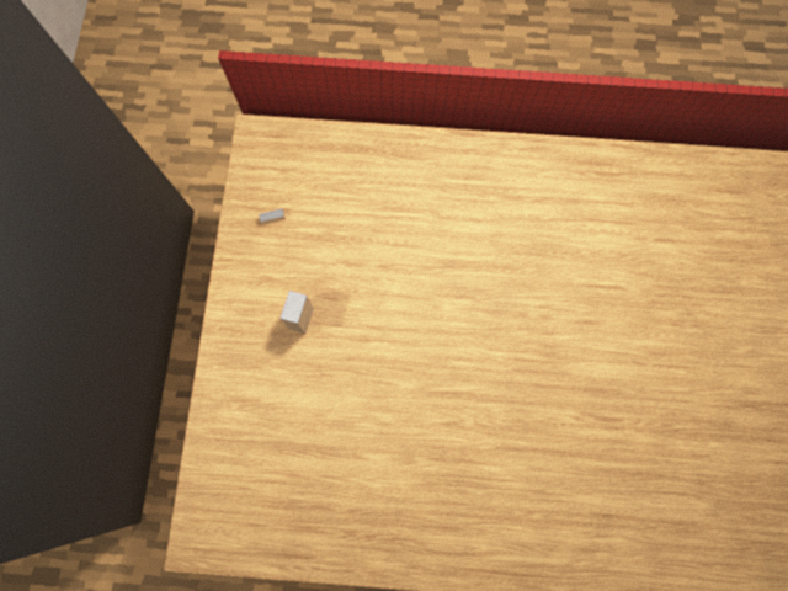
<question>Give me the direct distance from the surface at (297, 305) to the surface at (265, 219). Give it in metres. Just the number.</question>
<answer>0.245</answer>
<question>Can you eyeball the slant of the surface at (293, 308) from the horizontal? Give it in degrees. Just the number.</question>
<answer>1</answer>
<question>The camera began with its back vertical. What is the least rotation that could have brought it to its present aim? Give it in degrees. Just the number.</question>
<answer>75</answer>
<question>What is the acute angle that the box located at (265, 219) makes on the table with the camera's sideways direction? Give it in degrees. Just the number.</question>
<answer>15</answer>
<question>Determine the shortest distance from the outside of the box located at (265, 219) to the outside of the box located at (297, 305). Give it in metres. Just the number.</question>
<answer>0.191</answer>
